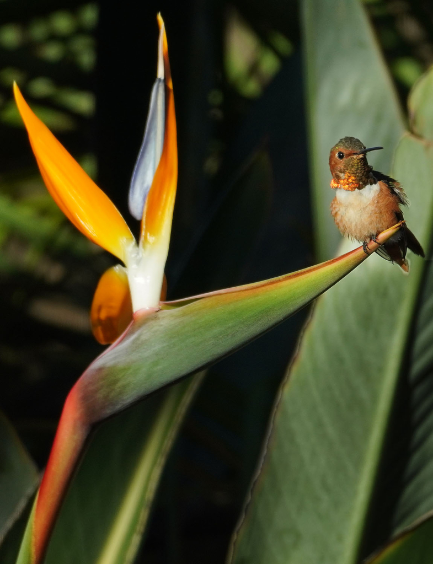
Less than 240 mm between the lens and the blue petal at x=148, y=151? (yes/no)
No
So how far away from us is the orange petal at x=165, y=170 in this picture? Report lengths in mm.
Roughly 410 mm from the viewpoint.
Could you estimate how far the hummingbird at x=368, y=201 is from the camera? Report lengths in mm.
I'd estimate 402 mm.
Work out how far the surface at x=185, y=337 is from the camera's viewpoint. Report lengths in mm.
Approximately 393 mm.
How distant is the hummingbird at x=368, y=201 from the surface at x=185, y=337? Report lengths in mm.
Looks like 106 mm.
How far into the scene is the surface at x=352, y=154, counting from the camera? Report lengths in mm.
I'd estimate 395 mm.
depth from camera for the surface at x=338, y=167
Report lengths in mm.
The surface at x=338, y=167 sits about 398 mm away.
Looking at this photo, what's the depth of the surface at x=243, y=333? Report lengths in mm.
About 382 mm from the camera.
